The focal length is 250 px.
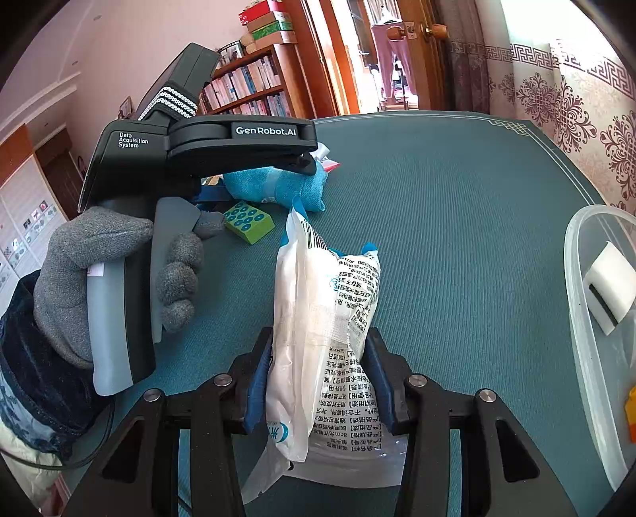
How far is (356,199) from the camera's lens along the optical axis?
218mm

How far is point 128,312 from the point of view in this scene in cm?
9.3

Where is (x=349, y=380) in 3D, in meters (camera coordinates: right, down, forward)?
(0.012, 0.042, 0.085)

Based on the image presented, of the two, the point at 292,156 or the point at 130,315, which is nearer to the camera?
the point at 130,315

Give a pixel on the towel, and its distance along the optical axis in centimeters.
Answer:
(274, 187), 21.0 centimeters

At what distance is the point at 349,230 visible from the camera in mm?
192

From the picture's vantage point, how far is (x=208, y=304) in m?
0.178

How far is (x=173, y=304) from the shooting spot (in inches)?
4.51

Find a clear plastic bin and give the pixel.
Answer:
(596,318)

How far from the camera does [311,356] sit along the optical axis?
3.43 inches

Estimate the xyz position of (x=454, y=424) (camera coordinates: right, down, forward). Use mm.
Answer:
(46, 53, 61)

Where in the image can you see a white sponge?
(607,286)

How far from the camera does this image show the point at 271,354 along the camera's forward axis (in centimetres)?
9.9

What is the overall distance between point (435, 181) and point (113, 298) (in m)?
0.264

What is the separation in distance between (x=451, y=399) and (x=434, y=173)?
22.2 centimetres

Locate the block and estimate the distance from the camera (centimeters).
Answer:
(248,221), 21.4 centimeters

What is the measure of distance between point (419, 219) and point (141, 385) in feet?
0.850

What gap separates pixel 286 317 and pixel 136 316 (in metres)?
0.079

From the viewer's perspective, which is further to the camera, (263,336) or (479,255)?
(479,255)

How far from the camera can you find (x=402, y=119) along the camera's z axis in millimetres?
354

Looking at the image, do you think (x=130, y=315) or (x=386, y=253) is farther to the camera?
(x=386, y=253)
